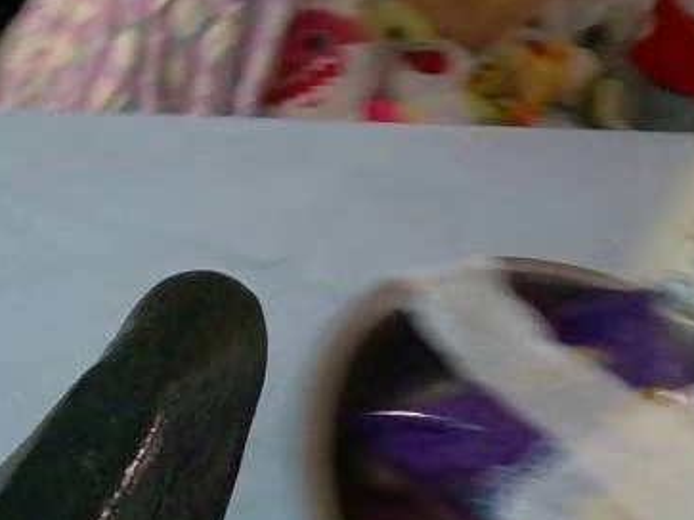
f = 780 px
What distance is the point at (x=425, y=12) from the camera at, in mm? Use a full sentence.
The estimated depth of the point at (x=425, y=12) from the camera is 881 mm.
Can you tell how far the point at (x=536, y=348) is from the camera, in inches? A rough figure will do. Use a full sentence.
The estimated depth of the point at (x=536, y=348) from the camera is 7 in.
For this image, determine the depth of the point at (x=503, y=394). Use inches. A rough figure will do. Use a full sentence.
Looking through the camera, the point at (x=503, y=394) is about 6 in away.
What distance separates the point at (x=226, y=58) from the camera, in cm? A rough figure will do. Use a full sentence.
The point at (x=226, y=58) appears at a camera distance of 75 cm.
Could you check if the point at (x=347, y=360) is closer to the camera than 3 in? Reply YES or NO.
NO.
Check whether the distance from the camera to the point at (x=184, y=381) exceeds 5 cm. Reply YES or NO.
YES.
